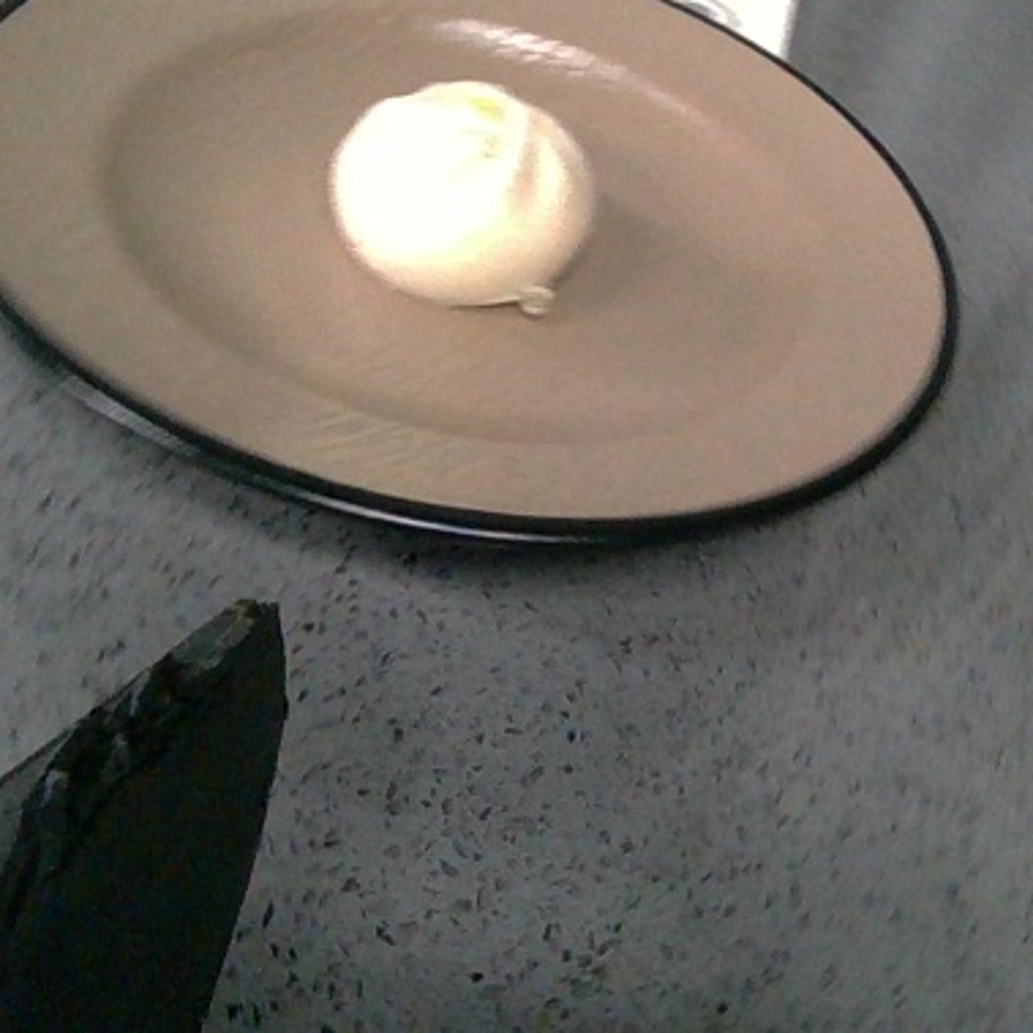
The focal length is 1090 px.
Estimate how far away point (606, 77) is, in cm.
31.5
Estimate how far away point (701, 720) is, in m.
0.21
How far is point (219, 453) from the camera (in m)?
0.16
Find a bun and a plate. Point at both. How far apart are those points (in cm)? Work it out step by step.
Bun: pixel (461, 194), depth ≈ 22.4 cm
Plate: pixel (156, 137), depth ≈ 24.1 cm
Difference across the image ≈ 7.3 cm
Depth difference = 24.1 - 22.4 = 1.7 cm
Total distance = √(difference across the image² + depth difference²) = √(7.3² + 1.7²) = 7.5 cm
